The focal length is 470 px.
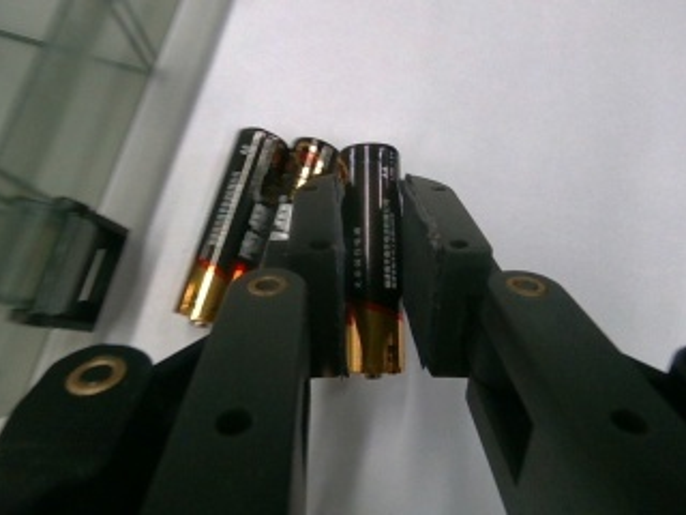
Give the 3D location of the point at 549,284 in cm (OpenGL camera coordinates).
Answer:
(3.6, -0.5, -8.0)

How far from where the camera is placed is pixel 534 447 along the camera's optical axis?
6.3 cm

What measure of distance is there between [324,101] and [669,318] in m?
0.111

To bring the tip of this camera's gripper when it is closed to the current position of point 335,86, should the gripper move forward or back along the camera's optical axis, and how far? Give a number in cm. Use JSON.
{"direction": "forward", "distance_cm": 2.6}

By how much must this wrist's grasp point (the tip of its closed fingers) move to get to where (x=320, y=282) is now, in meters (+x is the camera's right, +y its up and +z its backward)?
(-0.009, -0.009, 0.024)

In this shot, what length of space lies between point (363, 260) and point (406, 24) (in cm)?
8.0

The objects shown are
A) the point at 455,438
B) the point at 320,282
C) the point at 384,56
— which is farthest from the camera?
the point at 384,56

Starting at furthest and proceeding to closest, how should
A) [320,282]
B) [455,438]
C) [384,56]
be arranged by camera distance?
[384,56]
[455,438]
[320,282]

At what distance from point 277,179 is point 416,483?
82mm

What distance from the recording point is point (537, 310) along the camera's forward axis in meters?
0.073

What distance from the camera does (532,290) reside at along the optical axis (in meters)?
0.078

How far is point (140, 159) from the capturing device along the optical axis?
0.415ft

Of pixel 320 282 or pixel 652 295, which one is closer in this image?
pixel 320 282

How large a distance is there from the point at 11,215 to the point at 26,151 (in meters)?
0.012

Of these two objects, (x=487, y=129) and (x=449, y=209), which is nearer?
(x=449, y=209)

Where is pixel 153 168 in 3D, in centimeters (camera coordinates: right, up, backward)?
(-5.2, 2.4, -12.6)

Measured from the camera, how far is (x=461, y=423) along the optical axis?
0.117 metres

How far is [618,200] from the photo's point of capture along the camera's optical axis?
0.130 meters

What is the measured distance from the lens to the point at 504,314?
73mm

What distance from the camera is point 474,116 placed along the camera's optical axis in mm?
133

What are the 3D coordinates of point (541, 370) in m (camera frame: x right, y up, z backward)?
(0.026, -0.015, -0.061)

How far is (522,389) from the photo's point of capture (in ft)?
0.219

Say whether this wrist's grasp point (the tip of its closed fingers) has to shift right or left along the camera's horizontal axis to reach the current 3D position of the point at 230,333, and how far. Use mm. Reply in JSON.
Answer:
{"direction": "left", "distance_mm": 21}

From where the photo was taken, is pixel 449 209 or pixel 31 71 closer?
pixel 449 209

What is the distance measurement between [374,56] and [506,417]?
0.345 feet

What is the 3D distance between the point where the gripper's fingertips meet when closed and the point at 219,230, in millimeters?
34

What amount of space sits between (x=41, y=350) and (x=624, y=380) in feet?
0.404
